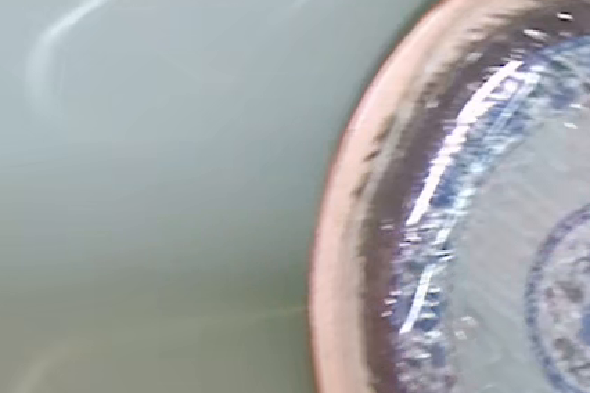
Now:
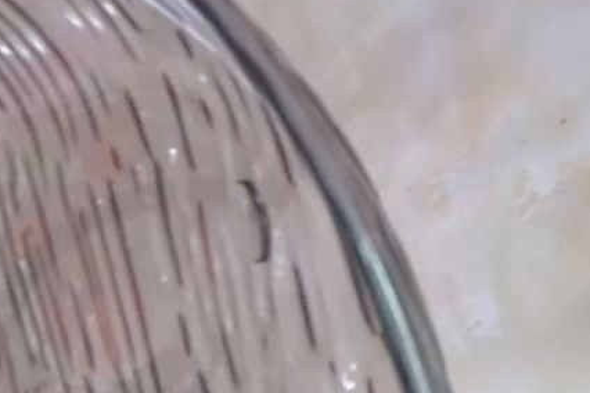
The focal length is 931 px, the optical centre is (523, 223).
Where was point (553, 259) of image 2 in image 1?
out of view
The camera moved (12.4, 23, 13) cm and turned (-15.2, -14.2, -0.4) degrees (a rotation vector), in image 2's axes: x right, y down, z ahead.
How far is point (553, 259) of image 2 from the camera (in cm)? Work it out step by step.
In image 1: out of view, so can't triangulate
Estimated depth ≈ 20.0 cm
